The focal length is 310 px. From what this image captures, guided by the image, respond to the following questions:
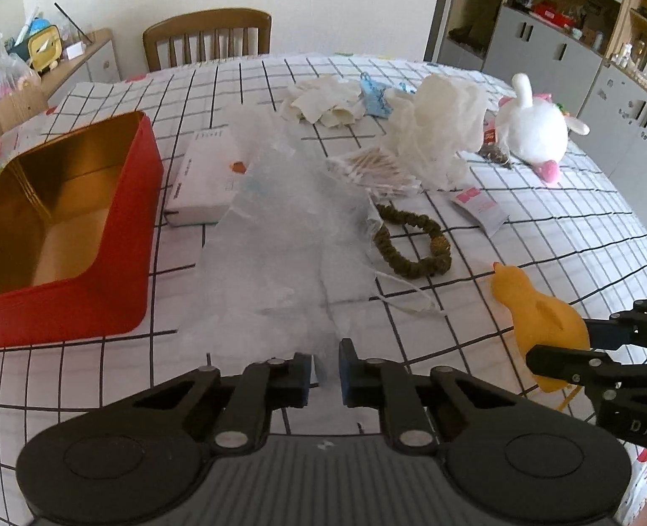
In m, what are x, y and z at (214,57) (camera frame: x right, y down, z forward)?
(-0.376, -0.714, 0.876)

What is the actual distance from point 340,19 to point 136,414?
1316 mm

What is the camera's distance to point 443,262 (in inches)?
8.25

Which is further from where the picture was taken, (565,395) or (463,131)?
(463,131)

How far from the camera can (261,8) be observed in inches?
32.73

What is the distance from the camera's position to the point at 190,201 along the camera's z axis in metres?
0.211

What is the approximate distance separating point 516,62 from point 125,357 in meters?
2.671

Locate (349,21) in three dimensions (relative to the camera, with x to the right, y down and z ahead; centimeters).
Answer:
(10.1, -93.7, 95.6)

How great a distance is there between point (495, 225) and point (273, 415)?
22.8 centimetres

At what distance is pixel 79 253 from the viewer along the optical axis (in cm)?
20.2

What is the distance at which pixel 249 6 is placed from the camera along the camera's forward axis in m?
0.811

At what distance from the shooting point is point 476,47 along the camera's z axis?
2008 mm

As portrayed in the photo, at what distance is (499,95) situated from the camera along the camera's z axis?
1.574 ft

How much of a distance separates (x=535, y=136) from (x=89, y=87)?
665 millimetres

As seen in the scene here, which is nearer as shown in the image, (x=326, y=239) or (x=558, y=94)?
(x=326, y=239)

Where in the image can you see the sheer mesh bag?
[285,251]

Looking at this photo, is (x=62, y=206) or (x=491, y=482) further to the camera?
(x=62, y=206)

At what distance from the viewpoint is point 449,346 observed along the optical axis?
0.601ft
